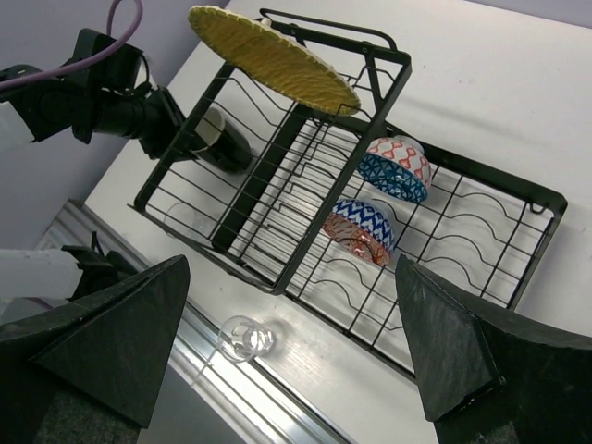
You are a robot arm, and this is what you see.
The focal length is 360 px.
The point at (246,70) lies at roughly 41 cm from the camera.
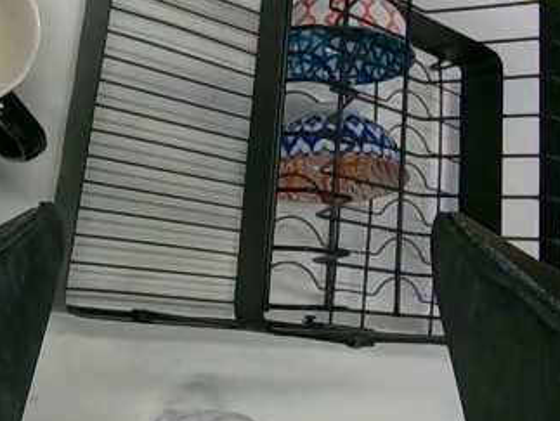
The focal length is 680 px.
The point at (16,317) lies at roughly 12 cm from the camera.
